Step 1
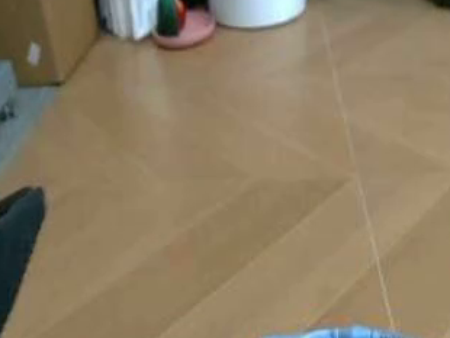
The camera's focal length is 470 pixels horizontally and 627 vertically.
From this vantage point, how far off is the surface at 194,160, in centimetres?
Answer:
about 102.3 cm
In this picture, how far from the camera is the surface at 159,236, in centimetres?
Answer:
about 84.7 cm
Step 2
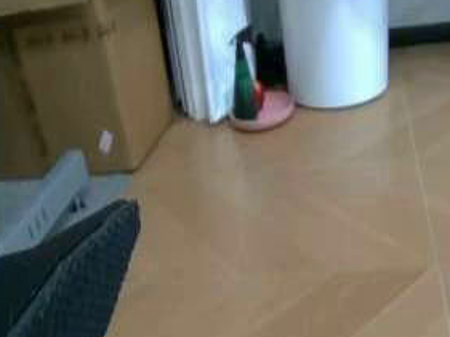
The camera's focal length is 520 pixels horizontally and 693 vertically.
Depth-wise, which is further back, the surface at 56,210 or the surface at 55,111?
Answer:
the surface at 55,111
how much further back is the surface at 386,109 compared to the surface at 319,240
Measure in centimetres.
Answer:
about 47.0 cm
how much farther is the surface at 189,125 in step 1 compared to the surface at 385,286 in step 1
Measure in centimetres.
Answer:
about 41.5 cm
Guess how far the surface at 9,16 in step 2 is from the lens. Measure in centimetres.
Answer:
about 144.5 cm
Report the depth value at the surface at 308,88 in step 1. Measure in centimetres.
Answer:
about 121.4 cm
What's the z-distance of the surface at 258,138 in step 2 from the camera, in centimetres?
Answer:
about 156.0 cm
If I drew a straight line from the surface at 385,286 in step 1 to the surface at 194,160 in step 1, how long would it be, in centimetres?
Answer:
about 45.9 cm
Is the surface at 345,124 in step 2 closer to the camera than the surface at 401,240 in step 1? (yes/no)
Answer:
no
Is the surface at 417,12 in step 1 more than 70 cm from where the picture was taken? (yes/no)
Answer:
yes
